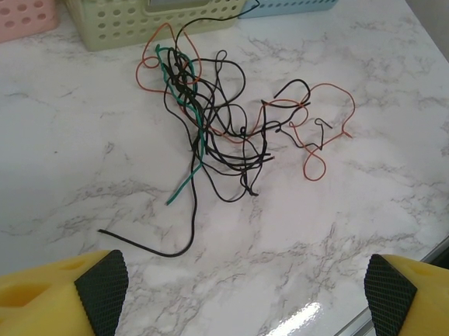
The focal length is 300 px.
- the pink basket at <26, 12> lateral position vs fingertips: 212 millimetres to the left
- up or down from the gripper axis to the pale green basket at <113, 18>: up
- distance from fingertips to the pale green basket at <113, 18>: 300 millimetres
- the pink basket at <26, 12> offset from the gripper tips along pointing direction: 250 millimetres
